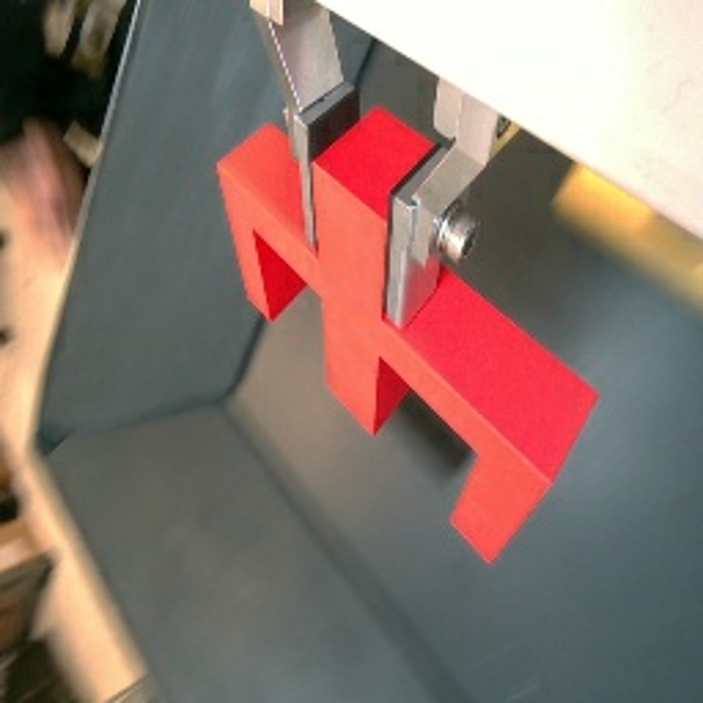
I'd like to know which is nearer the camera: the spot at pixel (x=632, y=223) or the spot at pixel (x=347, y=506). The spot at pixel (x=632, y=223)
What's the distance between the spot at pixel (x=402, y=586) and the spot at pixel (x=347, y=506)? 8.5 centimeters
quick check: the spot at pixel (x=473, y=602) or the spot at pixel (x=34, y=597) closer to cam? The spot at pixel (x=473, y=602)
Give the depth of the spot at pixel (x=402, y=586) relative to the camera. 45.1 centimeters
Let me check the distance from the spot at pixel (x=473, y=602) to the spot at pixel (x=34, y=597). 260.6 centimeters
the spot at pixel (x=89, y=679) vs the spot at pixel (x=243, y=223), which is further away The spot at pixel (x=89, y=679)
